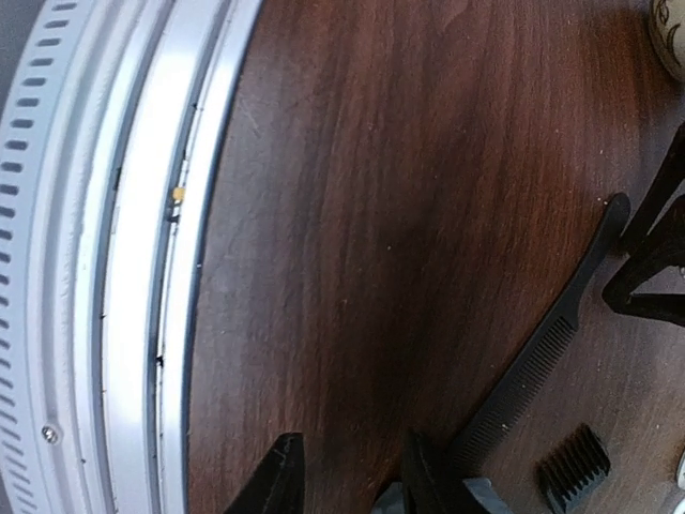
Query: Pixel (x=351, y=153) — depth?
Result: 14.6 centimetres
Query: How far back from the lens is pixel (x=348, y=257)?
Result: 14.8 centimetres
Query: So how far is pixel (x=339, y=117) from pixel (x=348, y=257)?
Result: 5.9 centimetres
